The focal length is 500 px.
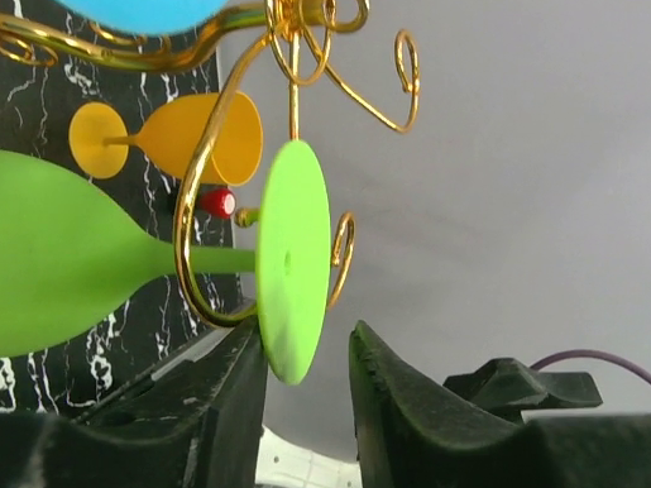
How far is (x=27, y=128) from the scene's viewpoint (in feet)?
1.383

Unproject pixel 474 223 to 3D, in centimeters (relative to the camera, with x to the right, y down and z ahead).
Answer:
(18.9, -2.6, 63.5)

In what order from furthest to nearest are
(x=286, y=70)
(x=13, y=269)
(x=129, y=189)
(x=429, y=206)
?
(x=429, y=206), (x=129, y=189), (x=286, y=70), (x=13, y=269)

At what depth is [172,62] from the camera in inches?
9.76

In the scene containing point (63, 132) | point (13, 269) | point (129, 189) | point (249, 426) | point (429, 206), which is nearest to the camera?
point (249, 426)

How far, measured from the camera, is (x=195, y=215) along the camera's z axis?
2.127 feet

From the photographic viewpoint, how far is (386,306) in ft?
2.376

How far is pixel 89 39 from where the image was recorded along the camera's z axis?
47.7cm

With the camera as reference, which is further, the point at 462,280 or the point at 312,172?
the point at 462,280

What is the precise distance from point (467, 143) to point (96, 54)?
1.519 ft

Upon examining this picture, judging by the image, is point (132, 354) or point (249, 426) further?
point (132, 354)

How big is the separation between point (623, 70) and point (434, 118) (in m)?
0.203

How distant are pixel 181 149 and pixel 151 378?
0.313m

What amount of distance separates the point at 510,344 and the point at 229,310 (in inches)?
15.85

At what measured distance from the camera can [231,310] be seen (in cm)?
75.6

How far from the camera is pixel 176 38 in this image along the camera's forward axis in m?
0.589

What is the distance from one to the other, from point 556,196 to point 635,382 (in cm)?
25.0

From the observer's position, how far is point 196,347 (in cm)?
67.2

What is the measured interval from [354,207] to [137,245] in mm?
553

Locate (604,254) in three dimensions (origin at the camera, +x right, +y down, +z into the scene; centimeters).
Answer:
(32.5, 1.3, 58.1)

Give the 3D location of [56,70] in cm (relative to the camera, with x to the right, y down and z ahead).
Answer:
(-24.5, -15.8, 44.5)

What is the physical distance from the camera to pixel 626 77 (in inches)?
20.74

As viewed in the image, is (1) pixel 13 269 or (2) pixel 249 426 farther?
(1) pixel 13 269
